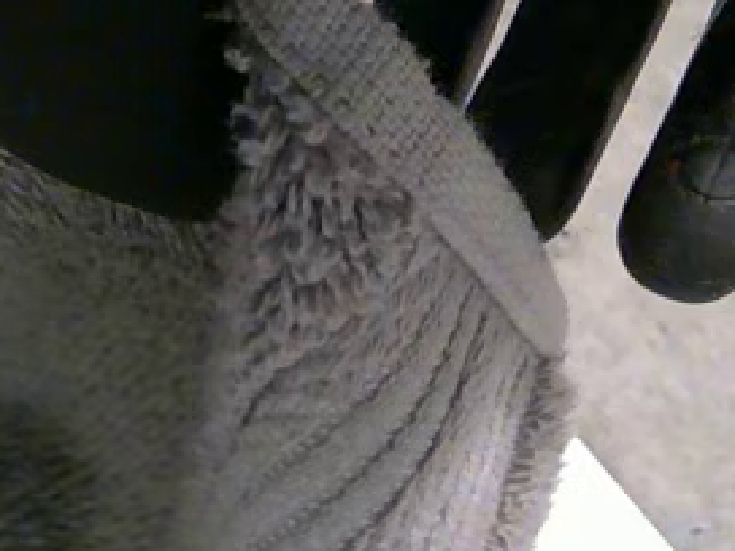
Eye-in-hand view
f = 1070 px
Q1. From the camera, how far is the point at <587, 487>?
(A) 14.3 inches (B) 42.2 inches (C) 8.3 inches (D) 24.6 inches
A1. (D)

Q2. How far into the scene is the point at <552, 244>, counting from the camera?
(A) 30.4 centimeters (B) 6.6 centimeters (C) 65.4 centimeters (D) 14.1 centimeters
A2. (C)

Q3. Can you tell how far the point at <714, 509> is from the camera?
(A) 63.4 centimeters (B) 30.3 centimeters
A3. (A)

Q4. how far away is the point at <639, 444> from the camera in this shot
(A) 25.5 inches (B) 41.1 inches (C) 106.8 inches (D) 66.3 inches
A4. (A)

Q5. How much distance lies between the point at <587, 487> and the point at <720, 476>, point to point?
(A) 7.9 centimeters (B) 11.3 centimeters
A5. (A)

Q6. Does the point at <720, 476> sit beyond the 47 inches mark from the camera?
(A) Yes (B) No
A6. (B)

